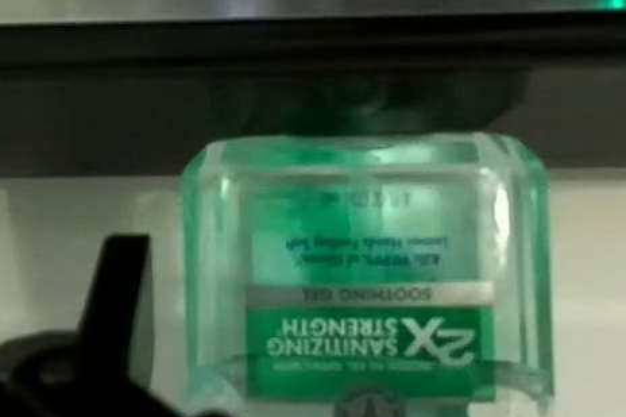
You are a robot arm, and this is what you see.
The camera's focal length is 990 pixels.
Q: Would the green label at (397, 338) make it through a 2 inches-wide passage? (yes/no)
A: yes
